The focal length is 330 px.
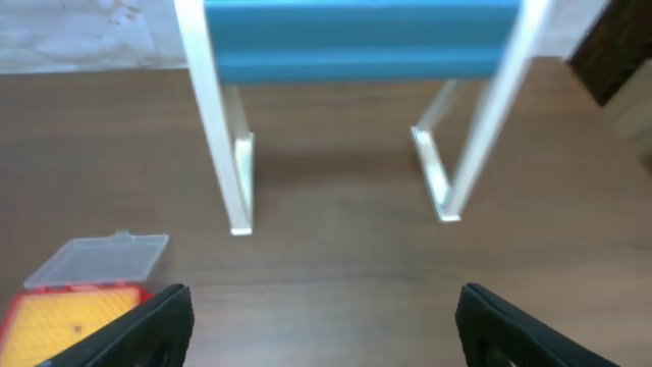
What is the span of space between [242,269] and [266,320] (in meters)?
0.069

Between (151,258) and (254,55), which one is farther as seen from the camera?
(151,258)

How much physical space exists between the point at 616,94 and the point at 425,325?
0.702m

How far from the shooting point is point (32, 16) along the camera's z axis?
1.663 ft

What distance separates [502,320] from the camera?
0.075 meters

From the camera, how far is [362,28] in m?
0.274

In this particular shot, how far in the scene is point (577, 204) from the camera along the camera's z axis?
1.612 feet

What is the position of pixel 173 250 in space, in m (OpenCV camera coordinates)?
(-0.193, 0.083, 0.429)

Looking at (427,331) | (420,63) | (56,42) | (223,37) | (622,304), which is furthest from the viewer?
(56,42)

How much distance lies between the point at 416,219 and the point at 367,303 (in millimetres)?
137

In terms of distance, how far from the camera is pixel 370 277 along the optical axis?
0.421 metres

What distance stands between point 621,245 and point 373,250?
1.144ft

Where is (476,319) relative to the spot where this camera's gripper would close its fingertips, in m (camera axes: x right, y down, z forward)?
(0.039, 0.004, -0.014)

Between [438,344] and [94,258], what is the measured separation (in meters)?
0.419

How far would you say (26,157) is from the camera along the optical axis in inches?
19.26

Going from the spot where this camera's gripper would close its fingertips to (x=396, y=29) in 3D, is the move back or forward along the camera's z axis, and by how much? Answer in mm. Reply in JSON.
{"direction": "forward", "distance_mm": 178}

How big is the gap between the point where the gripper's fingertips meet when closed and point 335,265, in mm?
337

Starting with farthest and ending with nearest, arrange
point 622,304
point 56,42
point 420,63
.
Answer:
point 56,42, point 622,304, point 420,63

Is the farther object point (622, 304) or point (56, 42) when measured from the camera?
point (56, 42)

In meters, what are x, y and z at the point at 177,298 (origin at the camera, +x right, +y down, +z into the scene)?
(-0.038, 0.029, 0.087)

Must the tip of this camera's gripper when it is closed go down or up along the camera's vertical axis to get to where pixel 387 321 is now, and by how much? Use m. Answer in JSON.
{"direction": "down", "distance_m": 0.131}

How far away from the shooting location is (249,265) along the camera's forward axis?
0.423 metres

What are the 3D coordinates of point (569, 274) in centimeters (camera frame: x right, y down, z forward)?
(32.2, 11.7, 43.4)

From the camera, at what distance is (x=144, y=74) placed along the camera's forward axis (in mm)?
588

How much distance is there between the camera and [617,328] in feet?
1.317

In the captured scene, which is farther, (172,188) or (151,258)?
(172,188)

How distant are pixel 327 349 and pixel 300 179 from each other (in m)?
0.229
